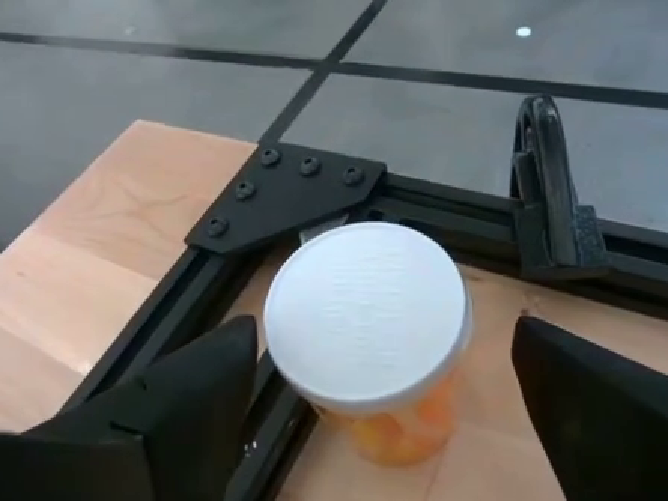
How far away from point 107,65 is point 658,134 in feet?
7.239

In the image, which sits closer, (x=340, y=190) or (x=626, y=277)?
(x=626, y=277)

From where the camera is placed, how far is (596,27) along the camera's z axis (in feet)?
5.496

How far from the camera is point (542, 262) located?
0.150 meters

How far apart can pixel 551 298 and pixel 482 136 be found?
1397 mm

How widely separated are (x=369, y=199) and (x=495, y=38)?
6.002ft

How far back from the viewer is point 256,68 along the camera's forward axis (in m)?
1.967

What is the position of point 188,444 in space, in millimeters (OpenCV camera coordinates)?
(-22, 29, 72)

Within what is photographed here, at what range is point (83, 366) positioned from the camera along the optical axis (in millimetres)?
198

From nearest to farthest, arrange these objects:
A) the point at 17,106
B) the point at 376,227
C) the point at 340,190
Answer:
1. the point at 376,227
2. the point at 340,190
3. the point at 17,106

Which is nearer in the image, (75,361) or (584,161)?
(75,361)

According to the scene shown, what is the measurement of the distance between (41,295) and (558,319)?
224 mm

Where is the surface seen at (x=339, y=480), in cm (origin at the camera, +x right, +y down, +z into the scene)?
(0.2, 7.2, 15.0)

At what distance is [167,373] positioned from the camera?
7.6 cm

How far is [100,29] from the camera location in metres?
2.517

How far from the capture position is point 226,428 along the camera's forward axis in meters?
0.088

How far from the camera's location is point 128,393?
0.229ft

